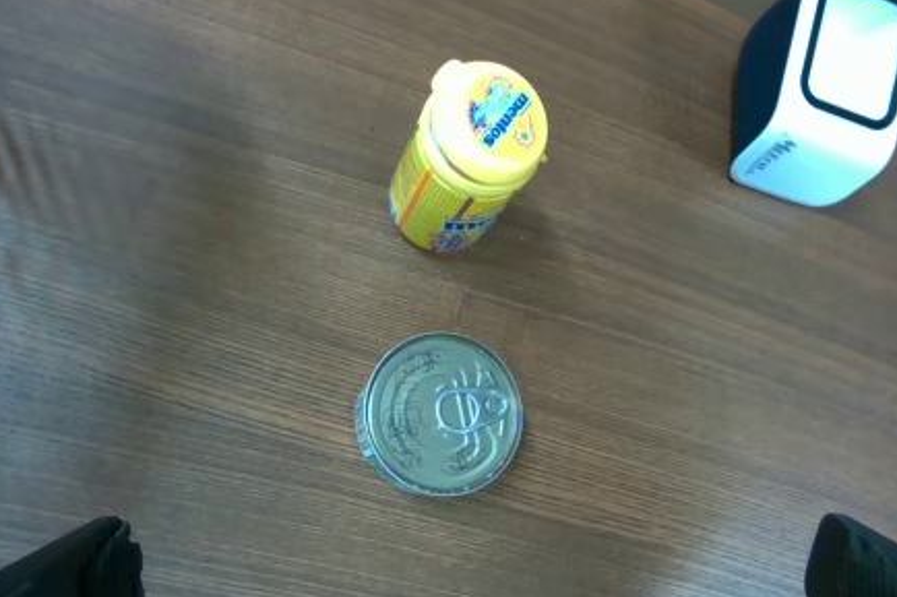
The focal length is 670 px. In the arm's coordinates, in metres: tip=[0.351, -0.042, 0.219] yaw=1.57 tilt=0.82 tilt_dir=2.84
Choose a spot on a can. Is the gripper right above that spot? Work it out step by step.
Can: at (437, 416)
Where the gripper would land: (319, 538)
Offset right in the picture ≈ 0.046 m
Offset up in the picture ≈ 0.054 m
Picture right, in the arm's axes = (cos(yaw), sin(yaw)) = (cos(1.57), sin(1.57)) = (0.001, 1.000)
Picture up, in the arm's axes = (-sin(yaw), cos(yaw)) = (-1.000, 0.001)
Move = offset right × picture right + offset up × picture up = 0.046 × (0.001, 1.000) + 0.054 × (-1.000, 0.001) = (-0.054, 0.046) m
Target = tip + move = (0.351, -0.042) + (-0.054, 0.046) = (0.297, 0.004) m
Distance to move = √((-0.054)² + 0.046²) = 0.071 m
Lined up (within 0.02 m)? 0.071 ≥ 0.02, so no
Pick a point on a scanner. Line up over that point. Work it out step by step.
Scanner: at (825, 83)
Where the gripper would land: (319, 538)
Offset right in the picture ≈ 0.268 m
Offset up in the picture ≈ 0.259 m
Picture right, in the arm's axes = (cos(yaw), sin(yaw)) = (cos(1.57), sin(1.57)) = (0.001, 1.000)
Picture up, in the arm's axes = (-sin(yaw), cos(yaw)) = (-1.000, 0.001)
Move = offset right × picture right + offset up × picture up = 0.268 × (0.001, 1.000) + 0.259 × (-1.000, 0.001) = (-0.259, 0.268) m
Target = tip + move = (0.351, -0.042) + (-0.259, 0.268) = (0.092, 0.226) m
Distance to move = √((-0.259)² + 0.268²) = 0.373 m
Lined up before moving (within 0.02 m)? 0.373 ≥ 0.02, so no
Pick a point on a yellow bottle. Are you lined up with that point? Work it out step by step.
Yellow bottle: at (468, 155)
Where the gripper would land: (319, 538)
Offset right in the picture ≈ 0.039 m
Offset up in the picture ≈ 0.150 m
Picture right, in the arm's axes = (cos(yaw), sin(yaw)) = (cos(1.57), sin(1.57)) = (0.001, 1.000)
Picture up, in the arm's axes = (-sin(yaw), cos(yaw)) = (-1.000, 0.001)
Move = offset right × picture right + offset up × picture up = 0.039 × (0.001, 1.000) + 0.150 × (-1.000, 0.001) = (-0.150, 0.039) m
Target = tip + move = (0.351, -0.042) + (-0.150, 0.039) = (0.201, -0.003) m
Distance to move = √((-0.150)² + 0.039²) = 0.155 m
Lined up (within 0.02 m)? 0.155 ≥ 0.02, so no
